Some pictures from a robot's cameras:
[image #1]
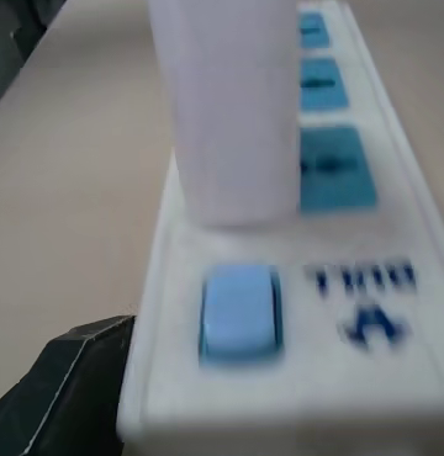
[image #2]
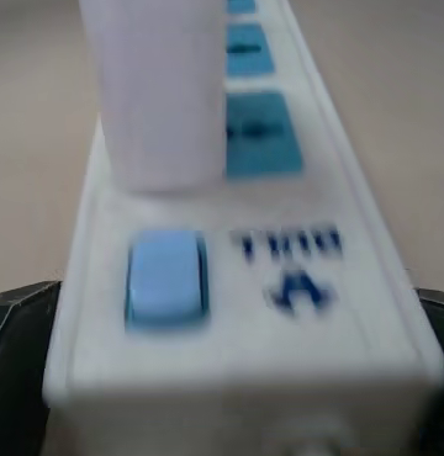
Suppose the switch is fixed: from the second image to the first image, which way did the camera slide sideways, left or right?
left
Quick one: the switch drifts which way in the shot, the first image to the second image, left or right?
left
